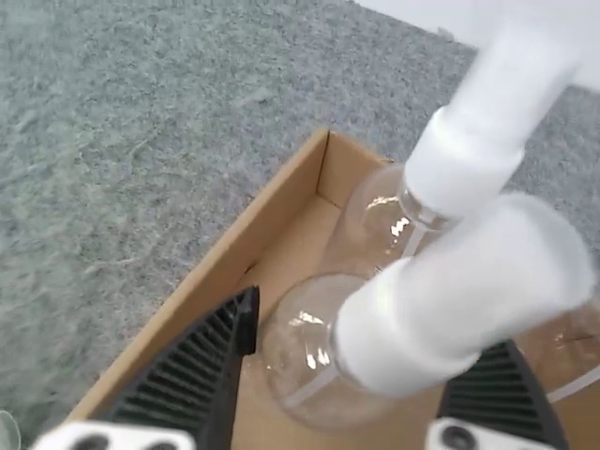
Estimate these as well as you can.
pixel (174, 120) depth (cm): 32
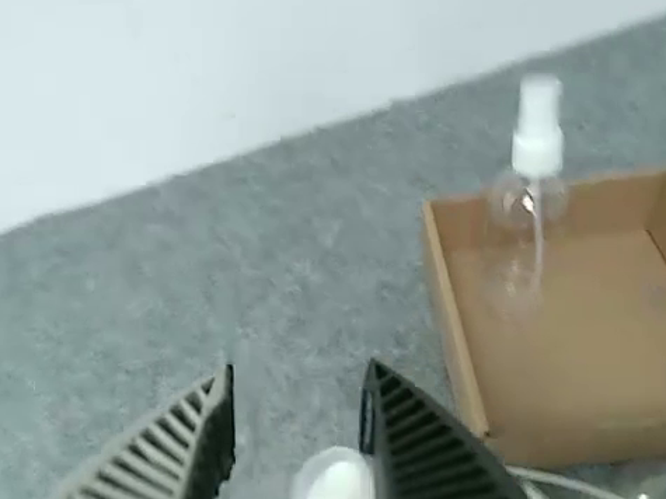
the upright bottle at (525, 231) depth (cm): 34
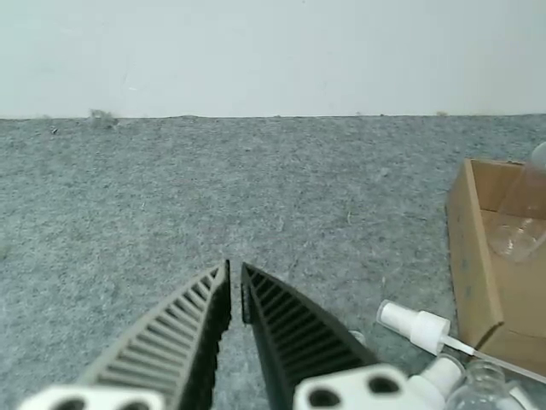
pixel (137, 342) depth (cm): 9
